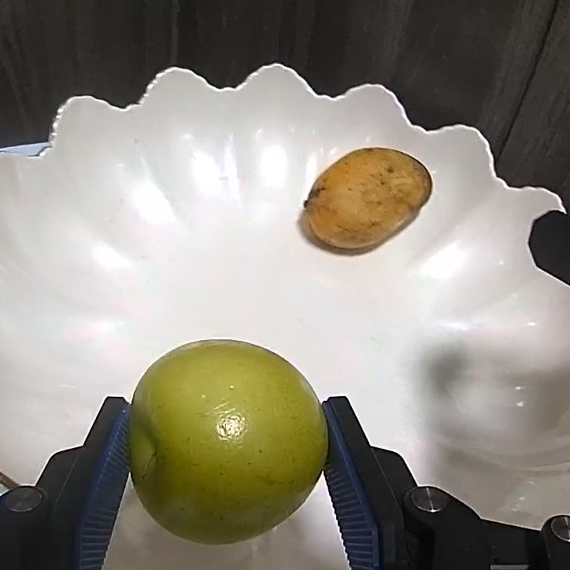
Trimming the picture from its right side, which would disappear sooner: the mango or the green apple?
The mango
From the camera, which is not to the left of the other, the mango or the green apple?
The mango
If a scanner read this picture from top to bottom, which of the mango or the green apple would get scanned first?
The mango
